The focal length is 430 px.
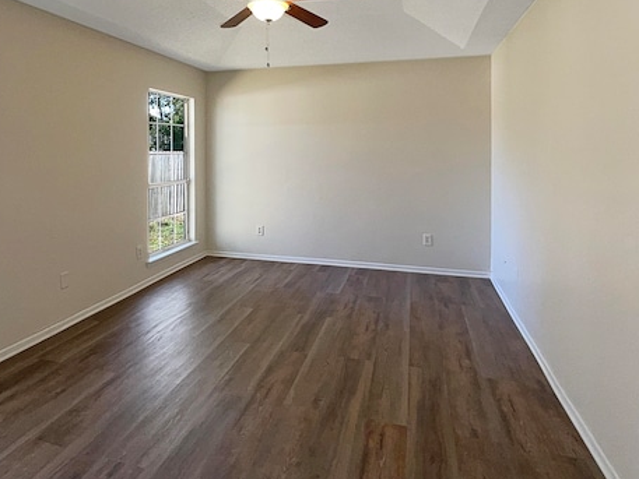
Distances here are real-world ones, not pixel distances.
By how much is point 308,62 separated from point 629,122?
13.1 feet

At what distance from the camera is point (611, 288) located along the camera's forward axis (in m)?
2.00

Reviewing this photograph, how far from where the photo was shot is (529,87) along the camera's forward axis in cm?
328

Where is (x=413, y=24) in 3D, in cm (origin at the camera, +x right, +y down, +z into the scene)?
(83, -194, 389)

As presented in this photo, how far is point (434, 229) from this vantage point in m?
5.30

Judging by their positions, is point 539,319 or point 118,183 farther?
point 118,183

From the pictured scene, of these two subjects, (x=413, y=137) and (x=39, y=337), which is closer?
(x=39, y=337)

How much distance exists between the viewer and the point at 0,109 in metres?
2.78

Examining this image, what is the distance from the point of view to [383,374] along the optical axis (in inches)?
115

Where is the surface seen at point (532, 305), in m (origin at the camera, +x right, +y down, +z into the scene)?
(1.55, 0.48, 3.33)

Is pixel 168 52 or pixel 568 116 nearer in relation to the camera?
pixel 568 116

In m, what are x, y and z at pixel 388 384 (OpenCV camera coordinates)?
(0.42, 0.90, 2.79)

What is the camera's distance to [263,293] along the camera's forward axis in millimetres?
4484

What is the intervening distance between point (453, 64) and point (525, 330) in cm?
307

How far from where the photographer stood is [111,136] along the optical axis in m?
3.91

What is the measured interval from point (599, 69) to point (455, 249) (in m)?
3.36

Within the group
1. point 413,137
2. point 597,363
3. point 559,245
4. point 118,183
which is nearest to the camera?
point 597,363

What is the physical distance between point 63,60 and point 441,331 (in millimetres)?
3757

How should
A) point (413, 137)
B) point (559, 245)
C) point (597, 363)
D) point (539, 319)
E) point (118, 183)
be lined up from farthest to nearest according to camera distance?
1. point (413, 137)
2. point (118, 183)
3. point (539, 319)
4. point (559, 245)
5. point (597, 363)

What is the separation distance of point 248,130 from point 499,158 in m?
3.08

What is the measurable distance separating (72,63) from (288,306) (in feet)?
9.23

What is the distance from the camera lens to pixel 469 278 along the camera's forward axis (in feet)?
17.1

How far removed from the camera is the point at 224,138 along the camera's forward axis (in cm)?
578
